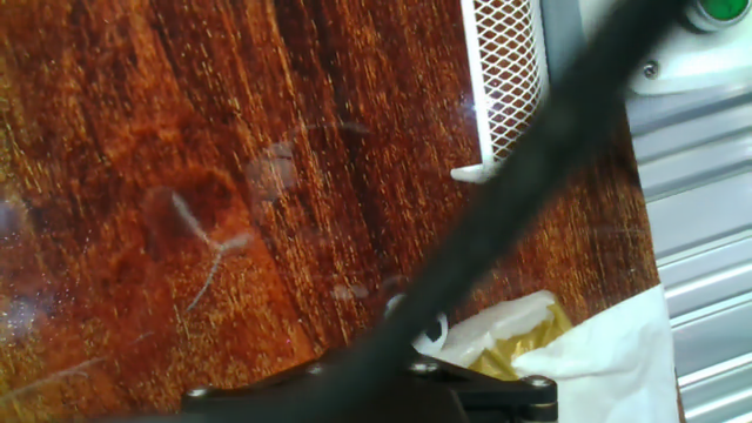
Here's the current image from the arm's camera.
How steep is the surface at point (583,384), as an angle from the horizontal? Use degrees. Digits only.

20

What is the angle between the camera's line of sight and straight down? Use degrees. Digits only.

11

